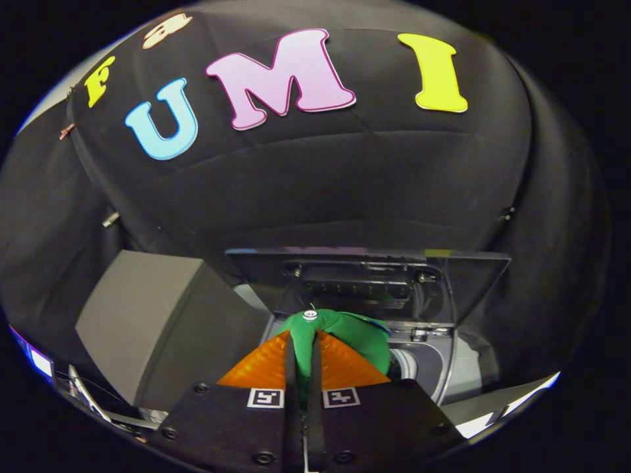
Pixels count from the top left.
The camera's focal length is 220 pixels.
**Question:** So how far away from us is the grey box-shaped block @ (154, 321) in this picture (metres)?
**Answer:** 0.225 metres

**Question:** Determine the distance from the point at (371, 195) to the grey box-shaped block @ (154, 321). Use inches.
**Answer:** 27.4 inches

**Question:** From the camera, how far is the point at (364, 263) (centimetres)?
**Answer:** 22.8 centimetres

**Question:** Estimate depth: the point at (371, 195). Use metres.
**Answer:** 0.693 metres

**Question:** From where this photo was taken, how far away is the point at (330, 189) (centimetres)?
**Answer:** 69.9 centimetres

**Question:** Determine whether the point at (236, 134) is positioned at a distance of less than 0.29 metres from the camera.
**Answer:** no

